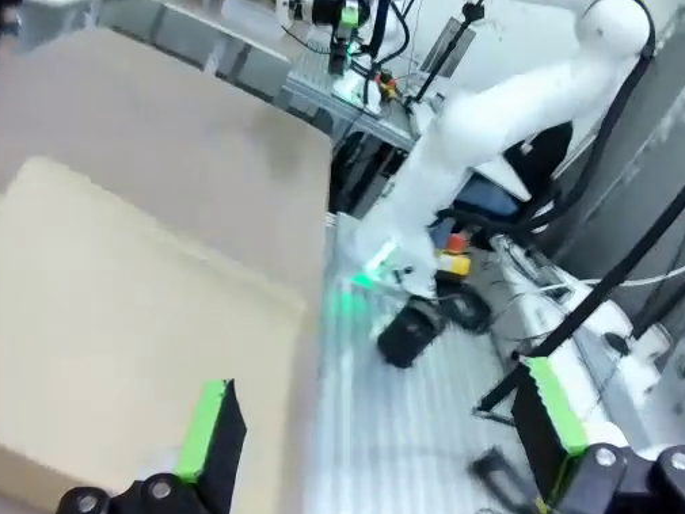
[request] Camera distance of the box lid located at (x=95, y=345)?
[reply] 27.0 cm
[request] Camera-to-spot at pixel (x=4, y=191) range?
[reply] 43.2 cm
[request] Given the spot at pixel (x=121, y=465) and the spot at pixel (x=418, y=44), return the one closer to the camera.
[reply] the spot at pixel (x=121, y=465)
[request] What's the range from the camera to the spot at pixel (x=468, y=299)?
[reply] 106.7 cm
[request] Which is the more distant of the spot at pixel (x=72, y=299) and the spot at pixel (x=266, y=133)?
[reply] the spot at pixel (x=266, y=133)
